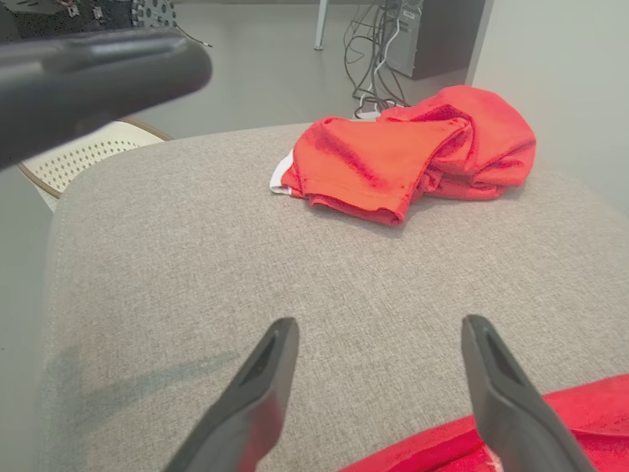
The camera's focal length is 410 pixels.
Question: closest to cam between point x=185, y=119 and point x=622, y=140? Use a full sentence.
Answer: Out of point x=185, y=119 and point x=622, y=140, closest to the camera is point x=622, y=140.

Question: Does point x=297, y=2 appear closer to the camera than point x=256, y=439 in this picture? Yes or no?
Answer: no

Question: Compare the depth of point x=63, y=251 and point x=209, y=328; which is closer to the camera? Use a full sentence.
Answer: In the comparison between point x=63, y=251 and point x=209, y=328, the closer to the camera is point x=209, y=328.

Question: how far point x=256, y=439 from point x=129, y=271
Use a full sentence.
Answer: Point x=256, y=439 and point x=129, y=271 sit about 251 mm from each other.

